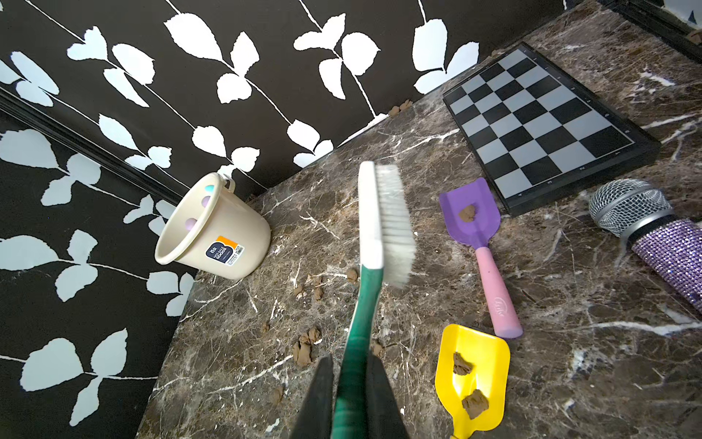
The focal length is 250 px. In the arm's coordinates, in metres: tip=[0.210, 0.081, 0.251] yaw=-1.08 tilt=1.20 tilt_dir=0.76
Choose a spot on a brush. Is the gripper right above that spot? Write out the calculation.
Brush: pixel (386, 236)
Going straight down, the gripper lands at: (349, 365)
Offset right in the picture ≈ 0.016 m
Offset up in the picture ≈ 0.056 m
Picture right, in the arm's axes = (cos(yaw), sin(yaw)) = (cos(-1.08), sin(-1.08)) = (0.471, -0.882)
Picture up, in the arm's axes = (-sin(yaw), cos(yaw)) = (0.882, 0.471)
Move = offset right × picture right + offset up × picture up = 0.016 × (0.471, -0.882) + 0.056 × (0.882, 0.471) = (0.057, 0.012) m
New position = tip + move = (0.210, 0.081) + (0.057, 0.012) = (0.267, 0.093) m
Length of the move = √(0.057² + 0.012²) = 0.058 m
Lined up (within 0.02 m)? 0.058 ≥ 0.02, so no
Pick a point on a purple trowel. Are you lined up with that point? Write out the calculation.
Purple trowel: pixel (474, 232)
Going straight down, the gripper lands at: (349, 365)
Offset right in the picture ≈ 0.045 m
Offset up in the picture ≈ 0.181 m
Picture right, in the arm's axes = (cos(yaw), sin(yaw)) = (cos(-1.08), sin(-1.08)) = (0.471, -0.882)
Picture up, in the arm's axes = (-sin(yaw), cos(yaw)) = (0.882, 0.471)
Move = offset right × picture right + offset up × picture up = 0.045 × (0.471, -0.882) + 0.181 × (0.882, 0.471) = (0.181, 0.046) m
New position = tip + move = (0.210, 0.081) + (0.181, 0.046) = (0.391, 0.127) m
Length of the move = √(0.181² + 0.046²) = 0.187 m
Lined up (within 0.02 m)? 0.187 ≥ 0.02, so no
